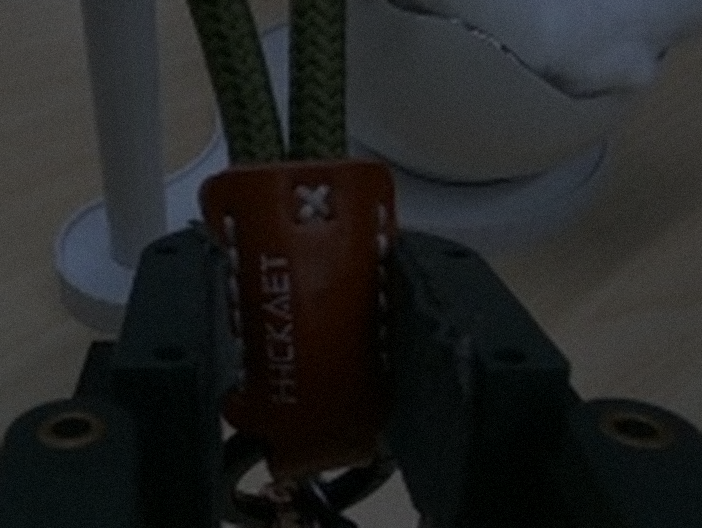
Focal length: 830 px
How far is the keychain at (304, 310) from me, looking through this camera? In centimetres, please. 9.5 centimetres
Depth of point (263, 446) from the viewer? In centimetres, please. 9.5 centimetres
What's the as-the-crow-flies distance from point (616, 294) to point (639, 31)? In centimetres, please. 9.2 centimetres
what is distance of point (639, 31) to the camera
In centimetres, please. 27.3 centimetres
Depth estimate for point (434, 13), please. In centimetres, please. 25.2 centimetres
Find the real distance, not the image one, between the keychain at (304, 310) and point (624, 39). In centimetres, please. 21.1 centimetres
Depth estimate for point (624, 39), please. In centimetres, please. 27.0 centimetres
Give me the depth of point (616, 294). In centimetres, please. 30.9 centimetres
